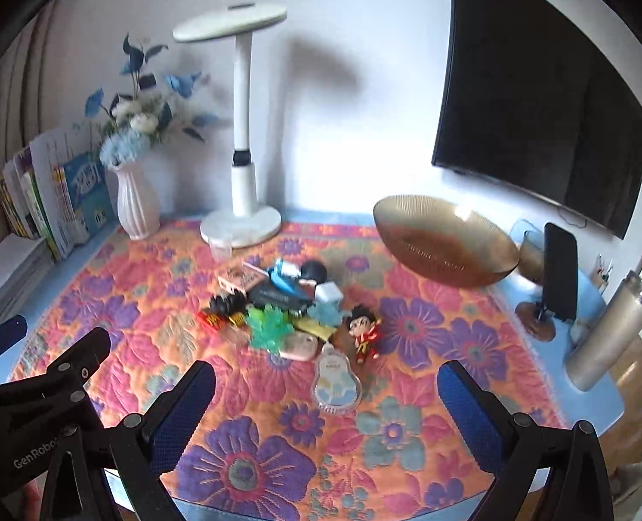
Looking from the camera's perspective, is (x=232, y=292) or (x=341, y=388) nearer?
(x=341, y=388)

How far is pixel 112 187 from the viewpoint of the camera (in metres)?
0.519

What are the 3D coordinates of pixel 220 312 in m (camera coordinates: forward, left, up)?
(0.286, 0.117, -0.058)

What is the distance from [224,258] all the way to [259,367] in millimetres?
210

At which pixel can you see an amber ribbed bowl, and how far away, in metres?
(444,244), 0.488 metres

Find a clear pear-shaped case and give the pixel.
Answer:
(337, 382)

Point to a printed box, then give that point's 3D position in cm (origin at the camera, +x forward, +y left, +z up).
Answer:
(242,279), at (33.2, 10.1, -2.3)

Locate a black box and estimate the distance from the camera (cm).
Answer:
(279, 298), 30.0 cm

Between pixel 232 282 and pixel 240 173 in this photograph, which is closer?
pixel 232 282

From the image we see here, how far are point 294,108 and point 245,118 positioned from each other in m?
0.115

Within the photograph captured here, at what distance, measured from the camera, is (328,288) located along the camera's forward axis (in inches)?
12.61

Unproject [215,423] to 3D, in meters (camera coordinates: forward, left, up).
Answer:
(0.188, 0.095, -0.141)

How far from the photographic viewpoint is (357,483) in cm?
15.3

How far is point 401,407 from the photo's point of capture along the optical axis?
0.215 meters

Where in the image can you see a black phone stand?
[558, 279]

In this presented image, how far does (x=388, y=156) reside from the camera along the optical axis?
527 mm

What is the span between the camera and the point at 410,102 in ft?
1.498

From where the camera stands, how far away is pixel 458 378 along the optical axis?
84 millimetres

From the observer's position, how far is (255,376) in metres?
0.238

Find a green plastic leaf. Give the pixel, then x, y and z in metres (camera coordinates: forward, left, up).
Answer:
[270,328], at (0.263, 0.052, -0.069)

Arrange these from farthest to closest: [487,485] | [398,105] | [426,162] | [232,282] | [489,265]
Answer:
1. [426,162]
2. [398,105]
3. [489,265]
4. [232,282]
5. [487,485]

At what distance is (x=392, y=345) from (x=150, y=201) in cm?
49.1

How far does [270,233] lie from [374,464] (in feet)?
1.248
